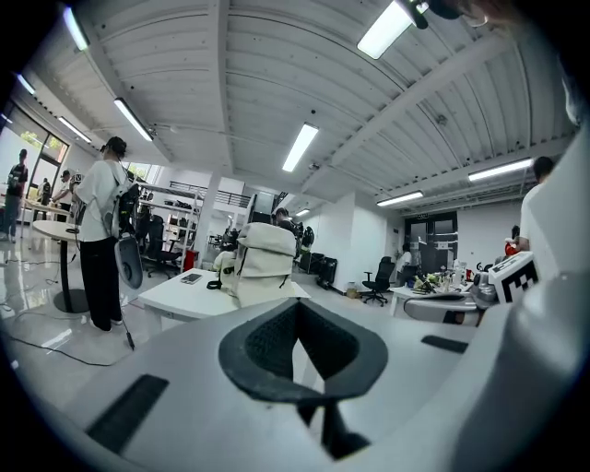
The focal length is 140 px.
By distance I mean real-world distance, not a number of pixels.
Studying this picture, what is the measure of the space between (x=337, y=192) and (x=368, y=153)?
185.5cm

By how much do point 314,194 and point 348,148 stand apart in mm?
2238

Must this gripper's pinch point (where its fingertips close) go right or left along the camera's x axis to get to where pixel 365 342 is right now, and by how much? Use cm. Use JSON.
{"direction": "right", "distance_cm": 2.4}

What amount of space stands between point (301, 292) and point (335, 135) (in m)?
2.30

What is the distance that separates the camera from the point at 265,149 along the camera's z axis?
2.57 m

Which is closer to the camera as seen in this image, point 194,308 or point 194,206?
point 194,308

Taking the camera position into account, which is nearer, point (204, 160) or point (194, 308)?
point (194, 308)

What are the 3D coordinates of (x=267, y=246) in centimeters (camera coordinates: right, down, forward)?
(-13.2, 6.8, 62.3)

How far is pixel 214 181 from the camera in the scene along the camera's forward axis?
3.17 m

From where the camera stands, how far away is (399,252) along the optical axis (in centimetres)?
422.2

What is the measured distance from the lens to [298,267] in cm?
480.4

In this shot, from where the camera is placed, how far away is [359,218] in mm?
3598

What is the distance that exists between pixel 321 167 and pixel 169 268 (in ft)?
12.67

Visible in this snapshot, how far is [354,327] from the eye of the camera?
60mm

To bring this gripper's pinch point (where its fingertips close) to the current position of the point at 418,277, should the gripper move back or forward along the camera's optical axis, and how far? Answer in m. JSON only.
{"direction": "forward", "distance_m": 1.089}

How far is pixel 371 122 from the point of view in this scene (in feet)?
4.76

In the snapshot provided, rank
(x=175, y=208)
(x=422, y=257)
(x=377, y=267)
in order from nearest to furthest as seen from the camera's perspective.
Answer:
(x=422, y=257)
(x=175, y=208)
(x=377, y=267)

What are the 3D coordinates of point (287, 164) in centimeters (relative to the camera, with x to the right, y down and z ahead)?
(-16.9, -120.1, 233.3)

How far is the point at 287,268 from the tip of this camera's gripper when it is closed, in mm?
570

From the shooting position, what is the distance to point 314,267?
4.10 metres

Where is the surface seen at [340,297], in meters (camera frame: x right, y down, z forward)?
(1.051, 1.571, 3.060)

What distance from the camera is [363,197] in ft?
12.17

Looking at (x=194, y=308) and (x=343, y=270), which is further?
(x=343, y=270)

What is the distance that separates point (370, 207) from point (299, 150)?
2.87 metres

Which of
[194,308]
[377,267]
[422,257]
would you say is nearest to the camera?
[194,308]

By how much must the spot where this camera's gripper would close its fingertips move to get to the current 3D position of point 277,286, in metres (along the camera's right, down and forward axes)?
(-0.095, 0.201, 0.508)

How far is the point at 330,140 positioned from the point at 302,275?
339.4 cm
